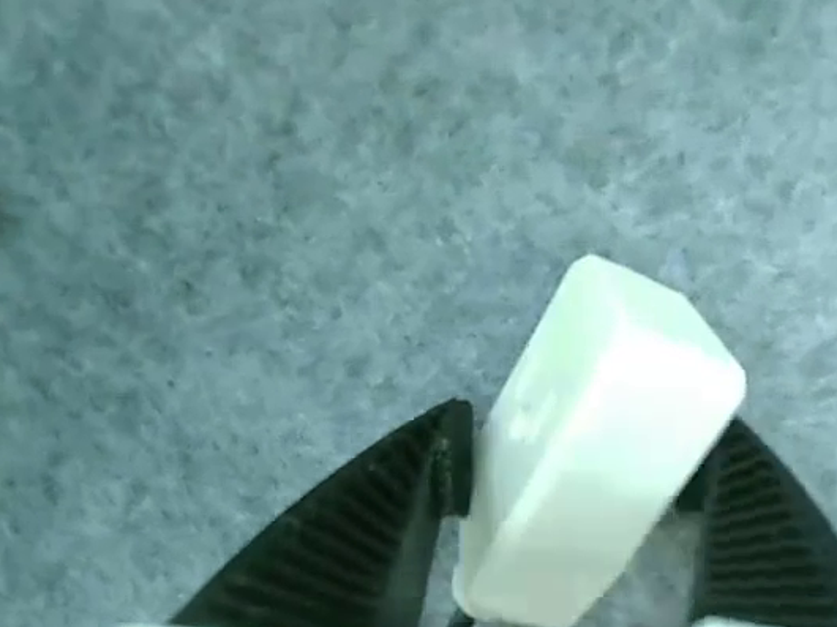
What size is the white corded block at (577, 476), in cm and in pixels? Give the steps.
True size ≈ 5.8 cm
Endpoints: (499, 620), (678, 293)
Size in pixels = √((678 - 499)² + (620 - 293)²) = 373 px
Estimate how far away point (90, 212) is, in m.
0.126
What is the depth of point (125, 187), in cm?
12.4
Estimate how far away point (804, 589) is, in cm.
8.4
